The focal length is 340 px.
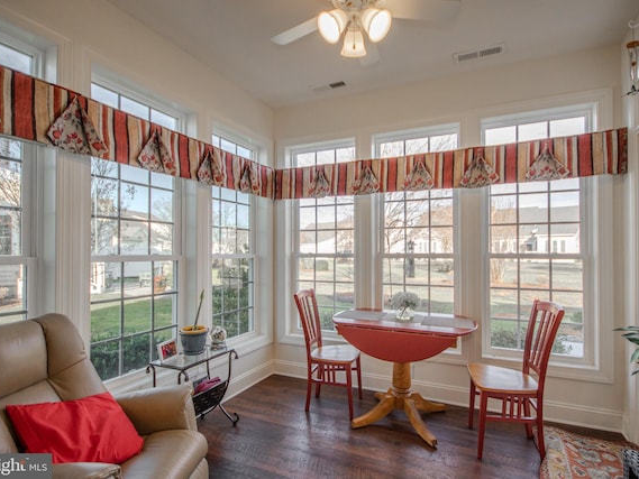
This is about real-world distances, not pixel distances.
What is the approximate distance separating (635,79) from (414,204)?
1.67m

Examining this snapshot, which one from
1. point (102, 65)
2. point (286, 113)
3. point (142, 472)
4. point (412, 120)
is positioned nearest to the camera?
point (142, 472)

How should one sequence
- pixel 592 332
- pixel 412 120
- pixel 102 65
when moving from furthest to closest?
1. pixel 412 120
2. pixel 592 332
3. pixel 102 65

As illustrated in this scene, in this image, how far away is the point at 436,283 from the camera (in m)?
2.95

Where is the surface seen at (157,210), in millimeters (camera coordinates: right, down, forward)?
(-1186, -215, 2534)

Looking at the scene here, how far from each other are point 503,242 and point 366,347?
1430mm

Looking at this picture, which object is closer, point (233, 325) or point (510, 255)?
point (510, 255)

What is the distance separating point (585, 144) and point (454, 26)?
1252mm

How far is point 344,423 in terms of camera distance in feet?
8.08

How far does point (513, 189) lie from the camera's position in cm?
271

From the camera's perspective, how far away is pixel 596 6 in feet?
6.52

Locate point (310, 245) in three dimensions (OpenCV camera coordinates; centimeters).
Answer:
(-9, 6, 351)

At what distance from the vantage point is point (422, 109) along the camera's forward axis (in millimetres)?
2955

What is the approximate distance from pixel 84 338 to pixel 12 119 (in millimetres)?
1182

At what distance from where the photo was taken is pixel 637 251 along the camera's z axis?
2.10 metres

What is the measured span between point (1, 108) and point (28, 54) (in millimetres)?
525

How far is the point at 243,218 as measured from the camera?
3352mm

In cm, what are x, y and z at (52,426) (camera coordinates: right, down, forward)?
(-104, 73, 136)

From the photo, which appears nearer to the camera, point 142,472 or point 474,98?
point 142,472

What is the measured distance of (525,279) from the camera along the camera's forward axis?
2657 millimetres

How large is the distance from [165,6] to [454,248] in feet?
8.93

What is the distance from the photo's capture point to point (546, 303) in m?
2.21
